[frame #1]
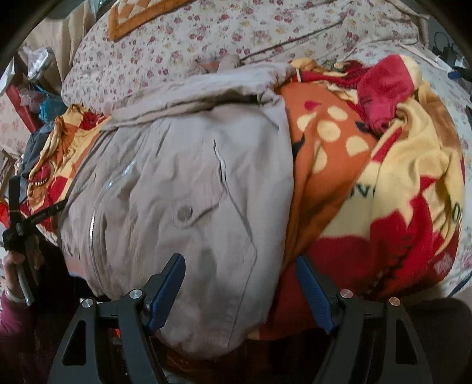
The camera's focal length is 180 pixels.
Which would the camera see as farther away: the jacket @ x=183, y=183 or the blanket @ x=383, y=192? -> the jacket
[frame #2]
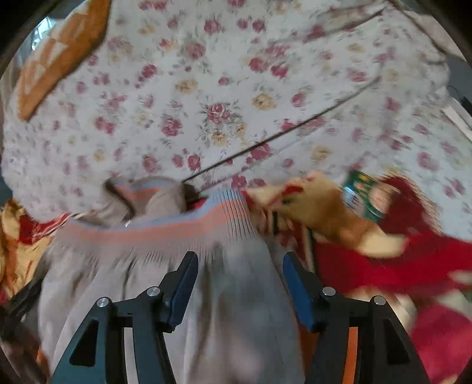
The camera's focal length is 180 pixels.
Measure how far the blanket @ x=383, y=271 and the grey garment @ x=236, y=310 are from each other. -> ~15.1 centimeters
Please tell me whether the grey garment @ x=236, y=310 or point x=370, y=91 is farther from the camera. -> point x=370, y=91
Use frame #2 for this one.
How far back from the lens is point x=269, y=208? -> ~21.5 centimeters
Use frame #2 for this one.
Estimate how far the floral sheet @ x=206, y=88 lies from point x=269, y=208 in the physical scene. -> ~17.0 centimeters
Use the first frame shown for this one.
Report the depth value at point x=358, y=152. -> ~16.0 centimeters
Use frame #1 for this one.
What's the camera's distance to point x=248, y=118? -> ~19.8 centimeters
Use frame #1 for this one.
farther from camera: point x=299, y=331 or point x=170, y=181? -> point x=170, y=181
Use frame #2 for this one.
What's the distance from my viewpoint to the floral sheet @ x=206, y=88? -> ~18.8 centimeters
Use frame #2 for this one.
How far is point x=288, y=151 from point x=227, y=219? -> ~12.3 centimeters
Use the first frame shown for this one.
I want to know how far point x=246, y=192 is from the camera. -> ~14.2 centimeters
